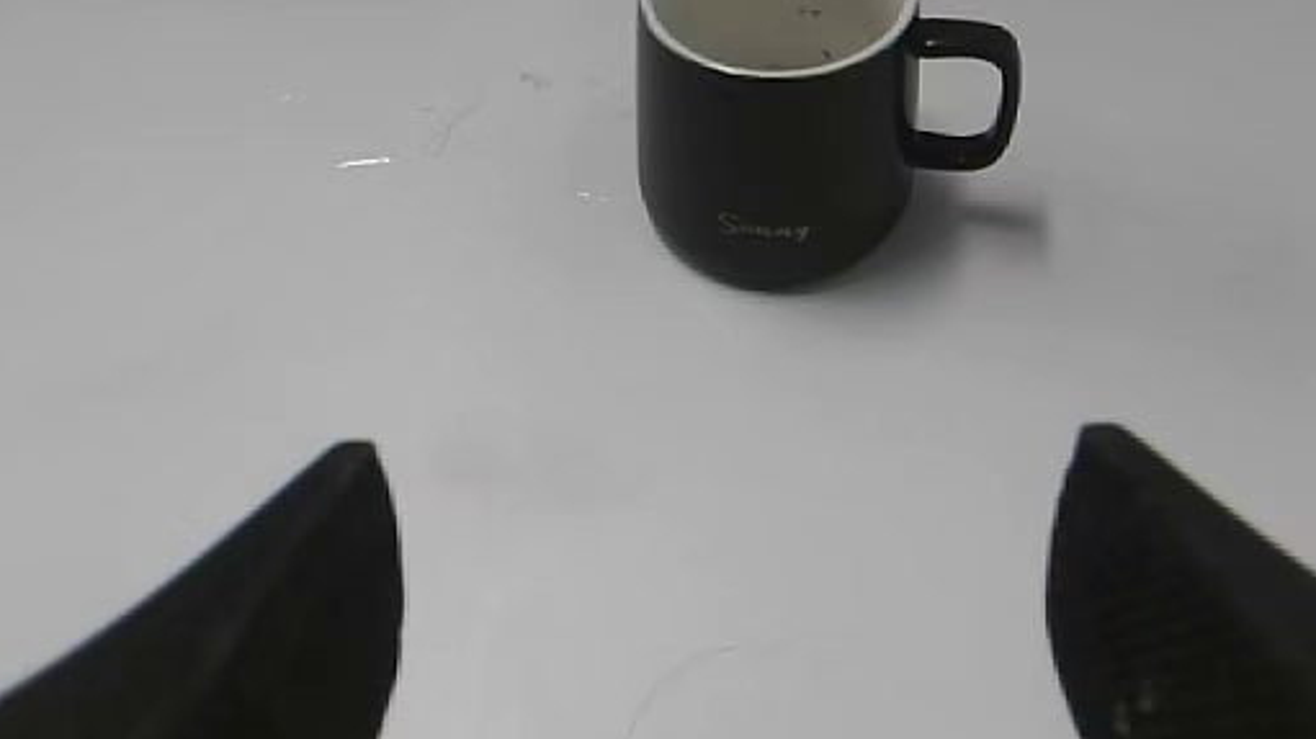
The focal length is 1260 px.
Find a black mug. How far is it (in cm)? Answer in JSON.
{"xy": [781, 37], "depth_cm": 41.6}
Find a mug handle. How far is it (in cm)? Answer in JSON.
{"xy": [936, 37], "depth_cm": 35.4}
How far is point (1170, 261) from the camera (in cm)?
40.0
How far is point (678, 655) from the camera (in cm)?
32.2
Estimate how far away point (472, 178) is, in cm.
42.1
